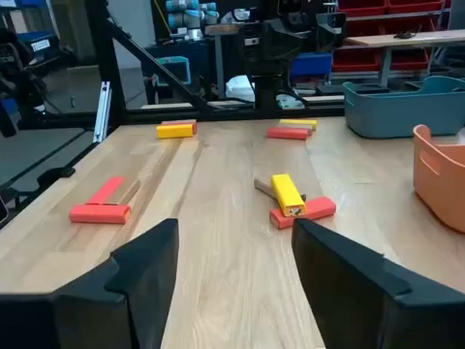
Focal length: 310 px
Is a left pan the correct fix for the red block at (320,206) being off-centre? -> No
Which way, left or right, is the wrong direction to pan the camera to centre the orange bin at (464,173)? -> Left
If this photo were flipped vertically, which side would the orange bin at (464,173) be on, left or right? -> Right
